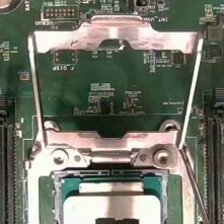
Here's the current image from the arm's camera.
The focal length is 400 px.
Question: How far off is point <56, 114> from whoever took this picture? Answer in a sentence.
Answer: From the lens, point <56, 114> is about 18.6 centimetres away.

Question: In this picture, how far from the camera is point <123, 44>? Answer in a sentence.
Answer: Point <123, 44> sits 18.4 centimetres from the camera.

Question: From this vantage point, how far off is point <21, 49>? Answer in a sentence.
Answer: The picture puts point <21, 49> at a depth of 18.4 centimetres.

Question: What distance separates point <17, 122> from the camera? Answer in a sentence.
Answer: Measured from the camera, point <17, 122> is 18.6 centimetres away.

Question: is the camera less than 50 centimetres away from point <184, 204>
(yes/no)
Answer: yes

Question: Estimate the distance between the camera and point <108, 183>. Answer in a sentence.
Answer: Point <108, 183> appears at a camera distance of 17.8 centimetres.

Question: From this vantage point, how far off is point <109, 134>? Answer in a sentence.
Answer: As far as I can tell, point <109, 134> is 18.6 centimetres from the camera.

